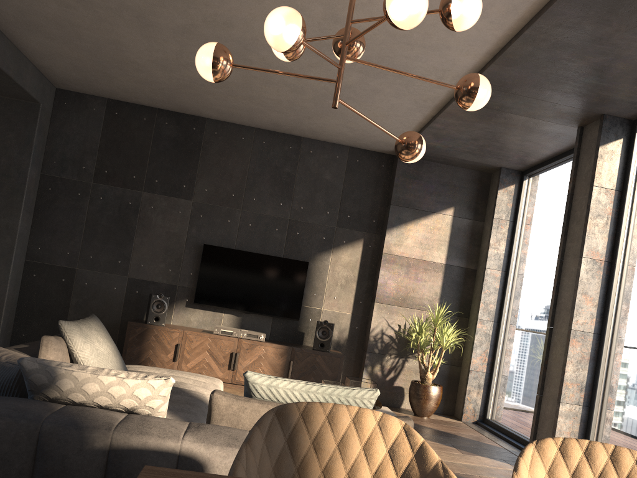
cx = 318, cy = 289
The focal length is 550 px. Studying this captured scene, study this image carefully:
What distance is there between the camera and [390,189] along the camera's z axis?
6754 millimetres

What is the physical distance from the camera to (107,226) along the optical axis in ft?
21.1

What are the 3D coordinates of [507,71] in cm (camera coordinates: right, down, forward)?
(140, -162, 409)

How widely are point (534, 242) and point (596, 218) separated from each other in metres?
1.45

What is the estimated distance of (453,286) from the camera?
6.71 metres

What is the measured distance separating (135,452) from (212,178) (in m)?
5.27

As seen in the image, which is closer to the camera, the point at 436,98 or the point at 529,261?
the point at 436,98

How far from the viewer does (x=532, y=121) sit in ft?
16.2

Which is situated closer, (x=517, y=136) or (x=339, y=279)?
(x=517, y=136)

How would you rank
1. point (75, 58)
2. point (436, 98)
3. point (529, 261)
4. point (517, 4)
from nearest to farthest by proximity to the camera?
point (517, 4), point (436, 98), point (75, 58), point (529, 261)

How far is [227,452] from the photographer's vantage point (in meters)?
1.74

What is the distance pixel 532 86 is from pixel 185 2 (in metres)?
2.69

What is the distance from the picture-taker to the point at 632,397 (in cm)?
408

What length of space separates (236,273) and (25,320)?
247cm

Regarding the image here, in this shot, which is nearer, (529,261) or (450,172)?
(529,261)

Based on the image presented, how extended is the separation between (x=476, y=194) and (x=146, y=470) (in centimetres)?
646

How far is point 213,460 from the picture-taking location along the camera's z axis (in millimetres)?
1723

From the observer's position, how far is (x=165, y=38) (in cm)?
461

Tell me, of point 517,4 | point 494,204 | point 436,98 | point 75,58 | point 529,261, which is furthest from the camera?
point 494,204

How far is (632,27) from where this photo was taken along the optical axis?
10.8 ft

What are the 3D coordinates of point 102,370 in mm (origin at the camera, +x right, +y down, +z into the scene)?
(-753, 284, 1918)

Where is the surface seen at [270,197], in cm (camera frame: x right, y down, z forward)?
(-58, -111, 666)

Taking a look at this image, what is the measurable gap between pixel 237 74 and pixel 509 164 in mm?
3223
